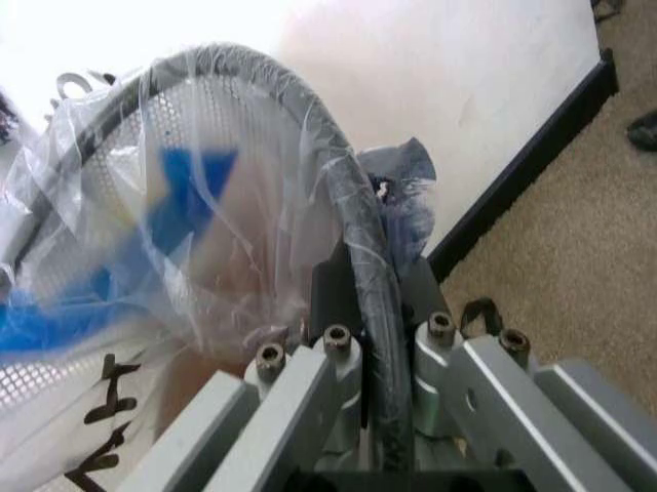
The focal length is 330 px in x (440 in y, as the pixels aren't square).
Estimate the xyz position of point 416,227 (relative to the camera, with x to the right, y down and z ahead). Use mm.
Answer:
(31, -5, 112)

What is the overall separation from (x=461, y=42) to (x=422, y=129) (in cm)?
8.2

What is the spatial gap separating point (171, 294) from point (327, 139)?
14.6 centimetres

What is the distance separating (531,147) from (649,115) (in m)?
0.133

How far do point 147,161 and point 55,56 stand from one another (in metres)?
0.200

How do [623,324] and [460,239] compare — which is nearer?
[623,324]

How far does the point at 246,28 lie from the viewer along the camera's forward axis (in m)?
0.314

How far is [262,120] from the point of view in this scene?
0.134 meters

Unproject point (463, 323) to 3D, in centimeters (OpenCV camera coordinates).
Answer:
(20.1, 8.2, 48.0)

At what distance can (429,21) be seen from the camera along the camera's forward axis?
0.357 meters

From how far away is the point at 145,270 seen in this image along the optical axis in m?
0.195

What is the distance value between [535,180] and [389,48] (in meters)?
0.286

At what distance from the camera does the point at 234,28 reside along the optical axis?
0.312 m

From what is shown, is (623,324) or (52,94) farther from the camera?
(623,324)

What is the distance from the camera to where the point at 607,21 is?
51.0cm

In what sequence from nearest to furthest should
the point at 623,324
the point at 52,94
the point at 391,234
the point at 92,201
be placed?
the point at 391,234, the point at 92,201, the point at 52,94, the point at 623,324

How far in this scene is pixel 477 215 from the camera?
0.486 m

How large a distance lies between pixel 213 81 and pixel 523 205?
48.6cm

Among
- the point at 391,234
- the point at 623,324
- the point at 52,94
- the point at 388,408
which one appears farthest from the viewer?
the point at 623,324

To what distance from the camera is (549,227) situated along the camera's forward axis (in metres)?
0.452

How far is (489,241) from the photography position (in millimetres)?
498

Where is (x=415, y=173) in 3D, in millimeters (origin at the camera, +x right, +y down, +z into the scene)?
(32, -19, 116)
